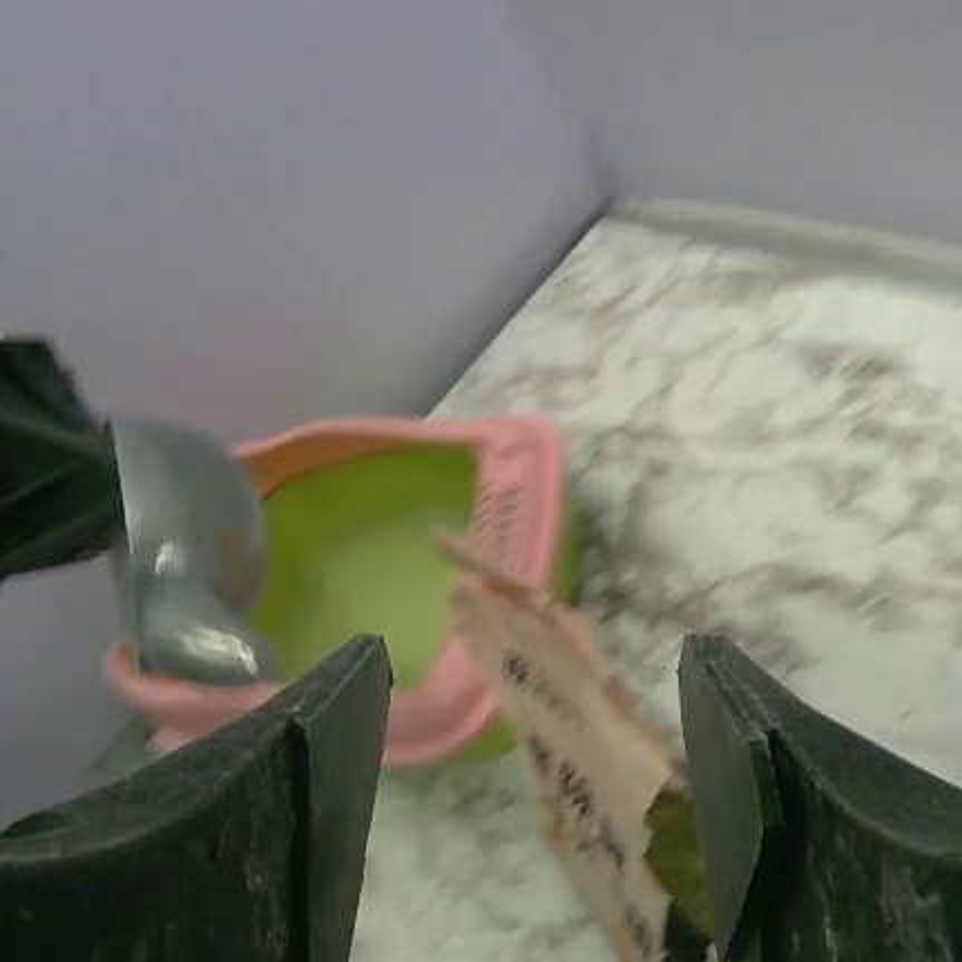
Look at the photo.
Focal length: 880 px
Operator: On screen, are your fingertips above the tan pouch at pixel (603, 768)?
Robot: Yes.
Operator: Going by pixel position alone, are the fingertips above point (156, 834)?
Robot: Yes.
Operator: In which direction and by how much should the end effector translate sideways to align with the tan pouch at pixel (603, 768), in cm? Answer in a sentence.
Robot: Compared with the fingertips, the tan pouch at pixel (603, 768) sits off to the side by 1.7 cm to the right.
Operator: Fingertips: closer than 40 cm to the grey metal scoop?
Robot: Yes.
